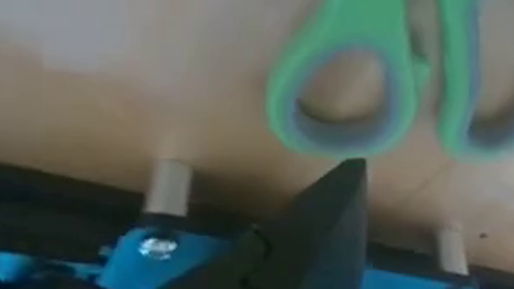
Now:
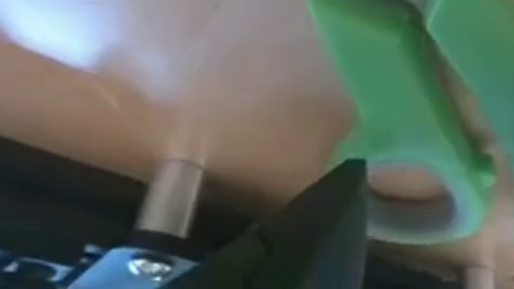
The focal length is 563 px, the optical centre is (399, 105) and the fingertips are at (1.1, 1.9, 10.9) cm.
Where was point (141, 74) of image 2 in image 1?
[136, 80]
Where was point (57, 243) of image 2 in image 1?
[76, 248]
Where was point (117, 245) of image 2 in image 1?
[128, 230]
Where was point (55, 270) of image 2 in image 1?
[75, 269]
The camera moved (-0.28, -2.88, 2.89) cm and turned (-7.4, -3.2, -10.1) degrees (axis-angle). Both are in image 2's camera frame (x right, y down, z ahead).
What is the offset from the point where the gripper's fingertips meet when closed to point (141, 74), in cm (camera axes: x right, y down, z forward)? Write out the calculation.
In image 1: (136, 80)
Lens distortion: small
With the camera's turn undone = (136, 80) rotated by (7.4, 3.2, 10.1) degrees = (183, -35)
Parallax in y = -35 - 74 = -109 px
Pixels from centre = -35 - 105 = -140 px
Depth = (focal length × move down - pixels from centre × move ahead) / parallax = (563 × (-2.88) - (-140) × 2.89) / (-109) = (-1621.44 - (-404.6)) / (-109) = -1216.84 / (-109) = 11.2 cm
Right of the camera = (x - centre x) × depth / focal length = (141 - 399) × 11.2 / 563 = -5.1 cm
Down from the camera = (y - centre y) × depth / focal length = (74 - 105) × 11.2 / 563 = -0.6 cm
Offset = (right, down, depth) - fingertips = (-5.1, -0.6, 11.2) - (1.1, 1.9, 10.9) = (-6.2, -2.5, 0.3) cm
Between the fingers? no
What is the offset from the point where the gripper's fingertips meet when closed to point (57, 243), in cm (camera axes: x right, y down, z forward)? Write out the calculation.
In image 1: (76, 248)
Lens distortion: small
With the camera's turn undone = (76, 248) rotated by (7.4, 3.2, 10.1) degrees = (109, 117)
Parallax in y = 117 - 243 = -126 px
Pixels from centre = 117 - 105 = 12 px
Depth = (focal length × move down - pixels from centre × move ahead) / parallax = (563 × (-2.88) - 12 × 2.89) / (-126) = (-1621.44 - 34.68) / (-126) = -1656.12 / (-126) = 13.1 cm
Right of the camera = (x - centre x) × depth / focal length = (57 - 399) × 13.1 / 563 = -8.0 cm
Down from the camera = (y - centre y) × depth / focal length = (243 - 105) × 13.1 / 563 = 3.2 cm
Offset = (right, down, depth) - fingertips = (-8.0, 3.2, 13.1) - (1.1, 1.9, 10.9) = (-9.1, 1.3, 2.2) cm
Between the fingers? no
